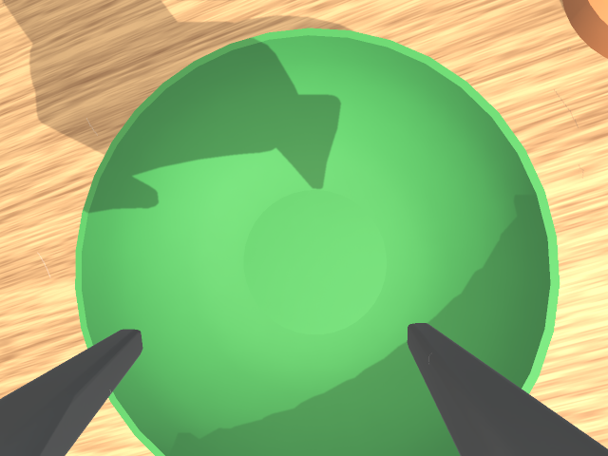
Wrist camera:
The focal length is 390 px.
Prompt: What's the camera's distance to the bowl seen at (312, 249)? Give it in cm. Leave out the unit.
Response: 20.8

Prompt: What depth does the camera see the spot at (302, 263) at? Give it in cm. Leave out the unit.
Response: 20.8

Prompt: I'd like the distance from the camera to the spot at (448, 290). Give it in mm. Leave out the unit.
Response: 184

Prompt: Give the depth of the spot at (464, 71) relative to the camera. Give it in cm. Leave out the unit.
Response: 20.5

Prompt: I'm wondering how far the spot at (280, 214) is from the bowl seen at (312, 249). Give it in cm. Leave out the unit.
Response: 2.5

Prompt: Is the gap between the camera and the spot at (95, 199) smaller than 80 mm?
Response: No.

